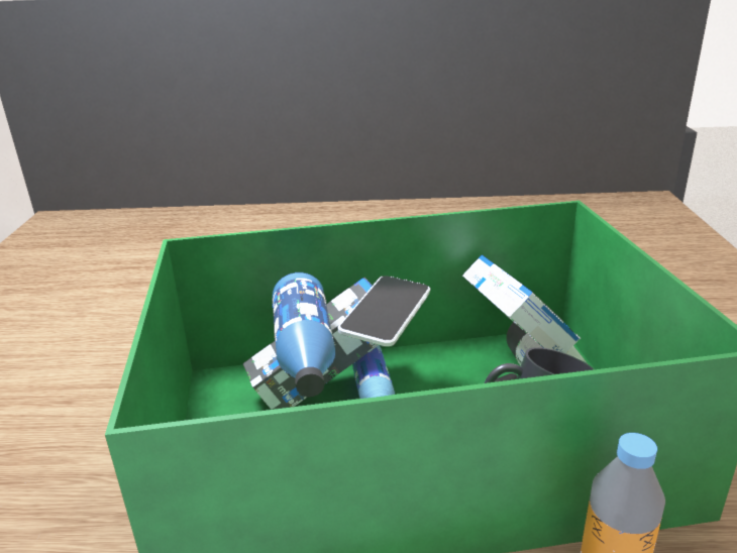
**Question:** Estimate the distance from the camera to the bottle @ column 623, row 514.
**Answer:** 22.1 inches.

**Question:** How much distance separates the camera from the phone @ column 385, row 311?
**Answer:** 31.8 inches.

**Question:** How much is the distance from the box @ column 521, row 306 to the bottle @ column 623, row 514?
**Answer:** 11.3 inches.

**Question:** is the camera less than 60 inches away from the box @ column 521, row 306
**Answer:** Yes.

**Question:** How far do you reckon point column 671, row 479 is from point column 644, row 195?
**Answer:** 41.0 inches.

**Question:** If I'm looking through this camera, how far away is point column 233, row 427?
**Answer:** 21.7 inches.

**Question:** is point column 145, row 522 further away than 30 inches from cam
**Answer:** No.

